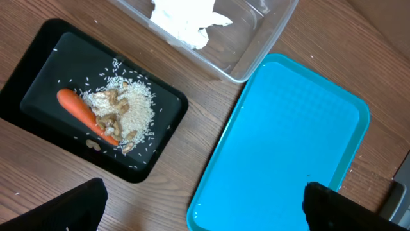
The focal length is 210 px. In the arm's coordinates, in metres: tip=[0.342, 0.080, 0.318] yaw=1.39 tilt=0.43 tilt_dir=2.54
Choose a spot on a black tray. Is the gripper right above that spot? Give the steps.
Black tray: at (38, 63)
Going straight down, the gripper lands at: (175, 122)
Error right in the picture ≈ -0.237 m
Error up in the picture ≈ 0.106 m
Picture right, in the arm's axes = (cos(yaw), sin(yaw)) = (cos(1.39), sin(1.39)) = (0.180, 0.984)
Picture up, in the arm's axes = (-sin(yaw), cos(yaw)) = (-0.984, 0.180)
Move = error right * picture right + error up * picture up = -0.237 * (0.180, 0.984) + 0.106 * (-0.984, 0.180) = (-0.147, -0.214) m
Target = tip + move = (0.342, 0.080) + (-0.147, -0.214) = (0.195, -0.134) m
Length of the move = sqrt((-0.147)^2 + (-0.214)^2) = 0.260 m
Lined up (within 0.02 m)? 0.260 >= 0.02, so no
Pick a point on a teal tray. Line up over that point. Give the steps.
Teal tray: at (288, 141)
Going straight down, the gripper lands at: (175, 122)
Error right in the picture ≈ 0.246 m
Error up in the picture ≈ -0.044 m
Picture right, in the arm's axes = (cos(yaw), sin(yaw)) = (cos(1.39), sin(1.39)) = (0.180, 0.984)
Picture up, in the arm's axes = (-sin(yaw), cos(yaw)) = (-0.984, 0.180)
Move = error right * picture right + error up * picture up = 0.246 * (0.180, 0.984) + (-0.044) * (-0.984, 0.180) = (0.088, 0.234) m
Target = tip + move = (0.342, 0.080) + (0.088, 0.234) = (0.430, 0.314) m
Length of the move = sqrt(0.088^2 + 0.234^2) = 0.250 m
Lined up already (within 0.02 m)? 0.250 >= 0.02, so no
